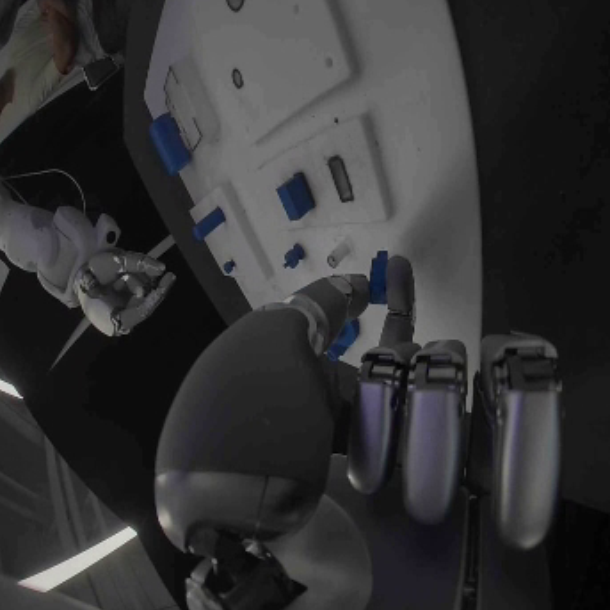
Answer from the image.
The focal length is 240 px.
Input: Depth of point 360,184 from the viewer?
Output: 5.3 inches
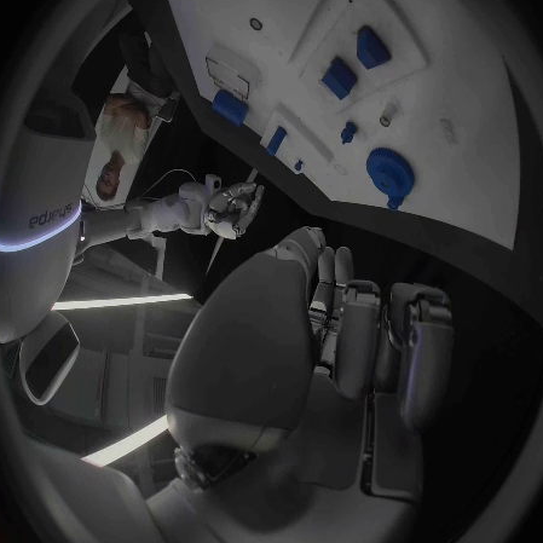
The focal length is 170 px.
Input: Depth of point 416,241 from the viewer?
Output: 9.4 inches
